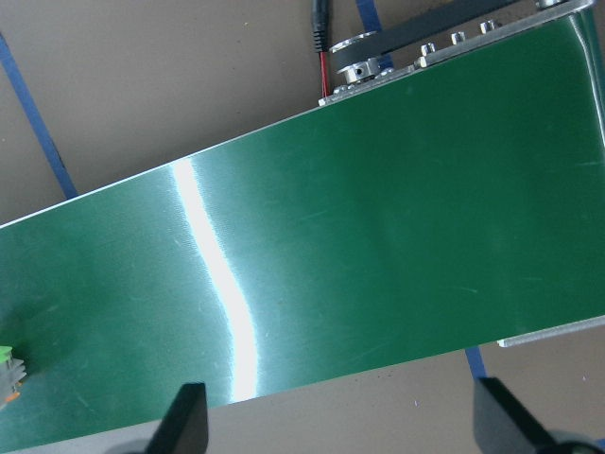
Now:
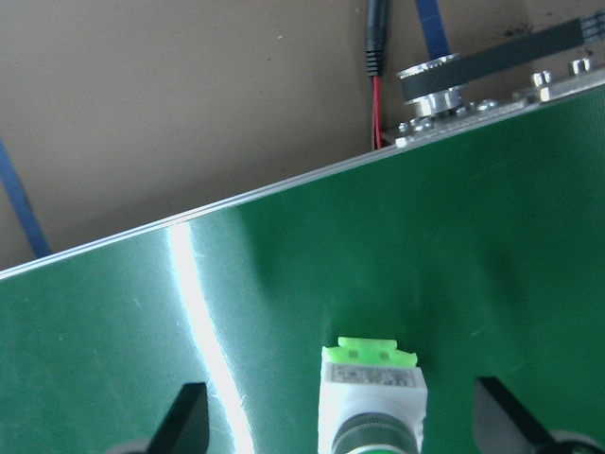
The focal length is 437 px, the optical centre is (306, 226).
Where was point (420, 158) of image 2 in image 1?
[334, 113]
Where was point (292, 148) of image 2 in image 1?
[260, 113]
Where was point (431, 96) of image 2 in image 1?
[355, 66]
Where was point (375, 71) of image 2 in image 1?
[321, 48]
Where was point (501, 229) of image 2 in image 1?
[398, 166]
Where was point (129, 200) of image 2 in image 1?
[137, 158]
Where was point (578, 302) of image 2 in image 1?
[461, 221]
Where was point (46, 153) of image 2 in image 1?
[73, 123]
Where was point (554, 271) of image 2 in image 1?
[441, 198]
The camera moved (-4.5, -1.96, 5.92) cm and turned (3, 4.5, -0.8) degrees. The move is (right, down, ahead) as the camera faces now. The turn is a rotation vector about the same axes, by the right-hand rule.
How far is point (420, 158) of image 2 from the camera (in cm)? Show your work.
Match in image 1: (334, 113)
Lens distortion: small
Without the rotation = (334, 113) rotated by (-3, -4.5, 0.8) degrees = (301, 137)
Shift in x = 301 - 420 = -119 px
Pixels from centre = 301 - 306 = -5 px
Depth = (focal length × move right - pixels from centre × move ahead) / shift = (437 × (-4.5) - (-5) × 5.92) / (-119) = (-1966.5 - (-29.6)) / (-119) = -1936.9 / (-119) = 16.3 cm
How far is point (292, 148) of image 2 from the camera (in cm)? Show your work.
Match in image 1: (260, 113)
Lens distortion: small
Without the rotation = (260, 113) rotated by (-3, -4.5, 0.8) degrees = (227, 135)
Shift in x = 227 - 292 = -65 px
Pixels from centre = 227 - 306 = -79 px
Depth = (focal length × move right - pixels from centre × move ahead) / shift = (437 × (-4.5) - (-79) × 5.92) / (-65) = (-1966.5 - (-467.68)) / (-65) = -1498.82 / (-65) = 23.1 cm
